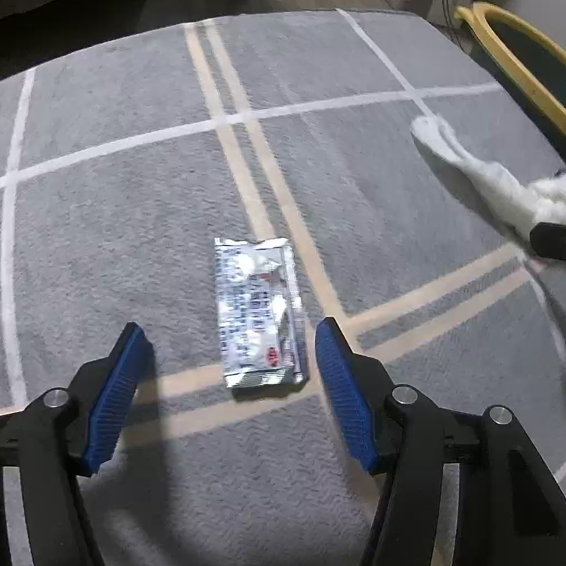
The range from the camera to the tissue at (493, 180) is 0.146 metres.
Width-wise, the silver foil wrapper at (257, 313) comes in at 0.033 metres.
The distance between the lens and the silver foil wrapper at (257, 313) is 0.127 metres.
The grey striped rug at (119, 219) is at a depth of 0.148 metres.
